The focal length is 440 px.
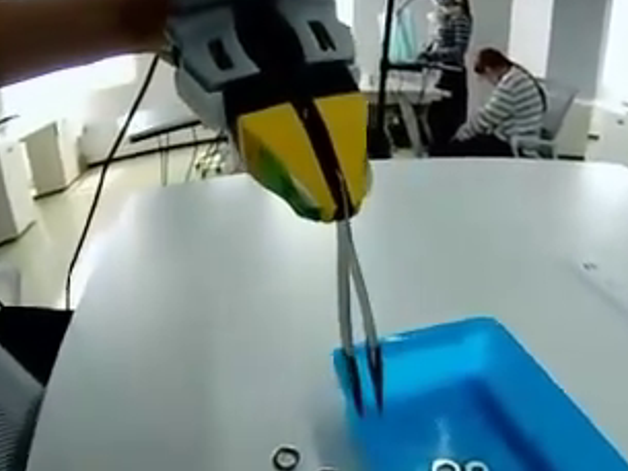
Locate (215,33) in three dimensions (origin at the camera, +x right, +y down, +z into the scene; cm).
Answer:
(-4.7, -9.1, 17.8)

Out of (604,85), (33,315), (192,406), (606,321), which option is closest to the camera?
(192,406)

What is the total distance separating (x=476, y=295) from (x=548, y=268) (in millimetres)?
122

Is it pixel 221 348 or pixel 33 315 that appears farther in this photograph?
pixel 33 315

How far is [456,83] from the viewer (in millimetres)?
2357

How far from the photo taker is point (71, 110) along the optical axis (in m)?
3.949

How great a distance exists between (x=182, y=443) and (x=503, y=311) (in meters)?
0.305

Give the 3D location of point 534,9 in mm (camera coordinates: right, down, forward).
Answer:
(1948, -2361, 3482)

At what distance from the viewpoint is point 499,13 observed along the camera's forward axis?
12.299 feet

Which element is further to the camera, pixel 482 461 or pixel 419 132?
pixel 419 132

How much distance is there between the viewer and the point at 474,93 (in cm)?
237.9

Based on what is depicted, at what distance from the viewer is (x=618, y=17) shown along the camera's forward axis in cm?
350.1

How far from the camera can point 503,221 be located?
0.579 metres

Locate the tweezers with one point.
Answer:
[349,299]

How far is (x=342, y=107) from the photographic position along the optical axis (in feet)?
0.525

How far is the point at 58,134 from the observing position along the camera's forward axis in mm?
3521

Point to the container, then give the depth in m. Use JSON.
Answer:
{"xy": [575, 449], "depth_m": 0.193}

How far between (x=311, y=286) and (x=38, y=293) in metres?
2.206

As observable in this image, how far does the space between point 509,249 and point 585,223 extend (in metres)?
0.199
